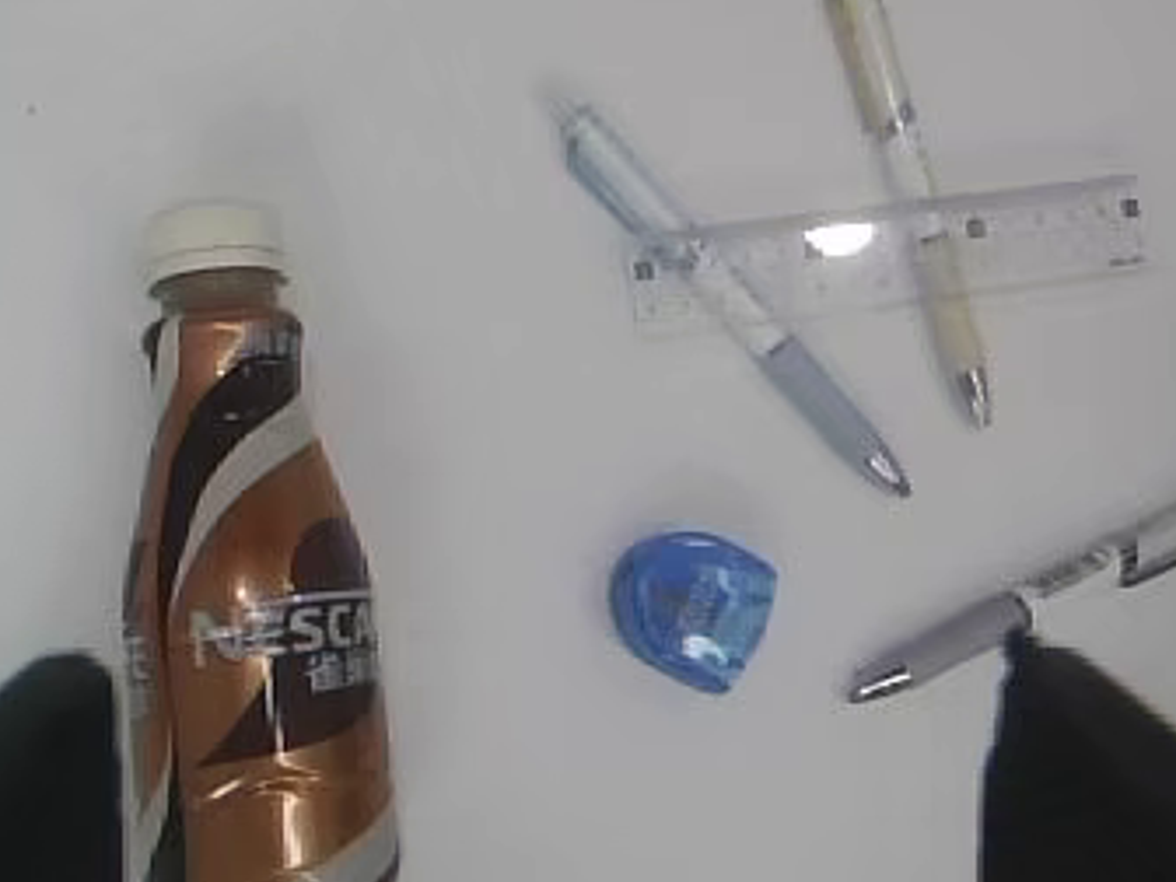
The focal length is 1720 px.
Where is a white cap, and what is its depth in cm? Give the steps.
Location: (197, 236)
Edge pixels: (146, 249), (278, 231)
Apparent size = √((278 − 146)² + (249 − 231)²) = 133 px
Actual size ≈ 3.1 cm
Depth = focal length × actual size / apparent size = 1720 × 3.1 / 133 = 40.1 cm
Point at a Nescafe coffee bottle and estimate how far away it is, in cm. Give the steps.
Location: (253, 656)
Edge pixels: (130, 578), (360, 555)
Apparent size = √((360 − 130)² + (578 − 555)²) = 231 px
Actual size ≈ 5.1 cm
Depth = focal length × actual size / apparent size = 1720 × 5.1 / 231 = 38.0 cm
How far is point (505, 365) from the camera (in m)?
0.46
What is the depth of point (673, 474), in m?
0.46
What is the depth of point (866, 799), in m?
0.46
